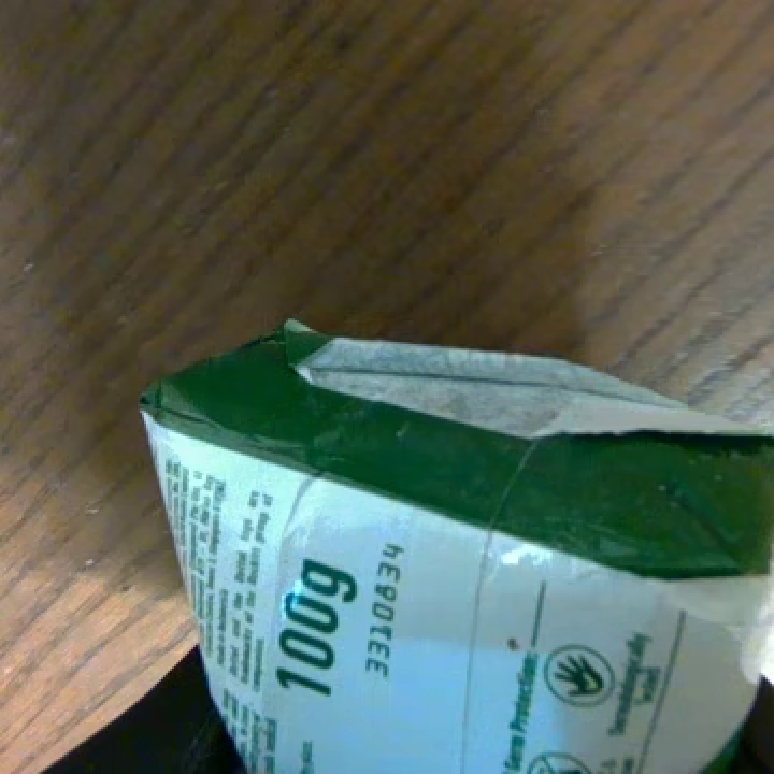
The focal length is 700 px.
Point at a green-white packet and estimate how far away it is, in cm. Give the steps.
Pixel: (478, 529)
Endpoints: (177, 548), (772, 548)
Size in pixels = 772 - 177 = 595 px
True size: about 4.7 cm
Depth = focal length * true size / size in pixels = 700 * 4.7 / 595 = 5.5 cm
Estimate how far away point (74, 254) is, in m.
0.083
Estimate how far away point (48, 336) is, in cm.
8.7
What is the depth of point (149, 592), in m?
0.100
